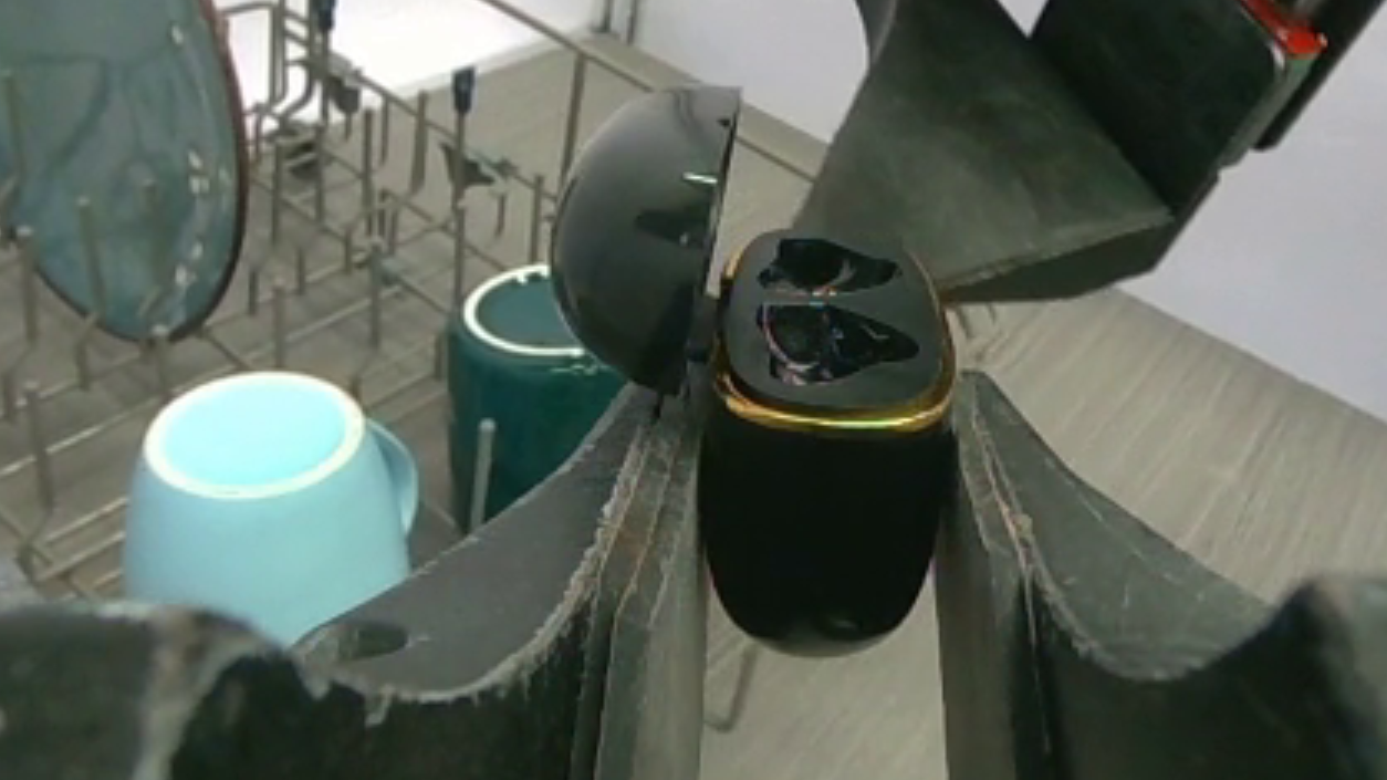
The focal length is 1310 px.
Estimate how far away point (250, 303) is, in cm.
60.4
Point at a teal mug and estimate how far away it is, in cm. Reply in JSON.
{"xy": [525, 366], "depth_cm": 44.0}
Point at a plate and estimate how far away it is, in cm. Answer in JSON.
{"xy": [81, 68], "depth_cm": 49.2}
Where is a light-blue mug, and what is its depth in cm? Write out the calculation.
Pixel: (270, 482)
Opposite edges: (136, 460), (409, 543)
Size in the image = √((409 − 136)² + (543 − 460)²) = 285 px
Actual size ≈ 7.7 cm
Depth = focal length × actual size ÷ size in the image = 1310 × 7.7 ÷ 285 = 35.4 cm
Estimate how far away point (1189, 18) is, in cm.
21.8
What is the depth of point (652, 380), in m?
0.120
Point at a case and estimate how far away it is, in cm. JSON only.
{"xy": [824, 466], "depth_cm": 11.1}
